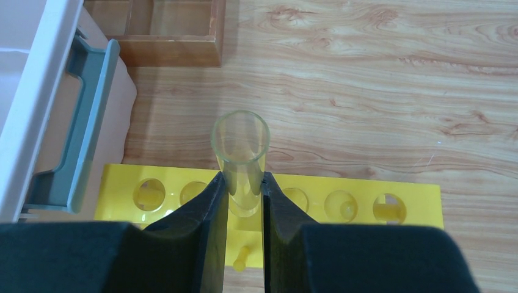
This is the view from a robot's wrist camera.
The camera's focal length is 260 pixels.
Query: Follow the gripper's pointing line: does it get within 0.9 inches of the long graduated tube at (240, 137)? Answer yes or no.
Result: No.
